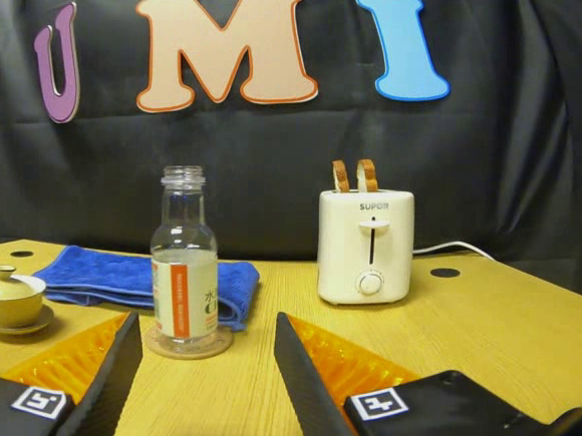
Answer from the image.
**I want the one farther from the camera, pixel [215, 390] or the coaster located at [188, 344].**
The coaster located at [188, 344].

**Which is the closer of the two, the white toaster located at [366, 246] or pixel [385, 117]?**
The white toaster located at [366, 246].

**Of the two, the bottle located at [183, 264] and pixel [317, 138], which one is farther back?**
Pixel [317, 138].

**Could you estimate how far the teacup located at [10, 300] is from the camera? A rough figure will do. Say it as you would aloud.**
Twenty-one centimetres.

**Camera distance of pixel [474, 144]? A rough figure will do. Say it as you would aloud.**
Fifty-six centimetres.

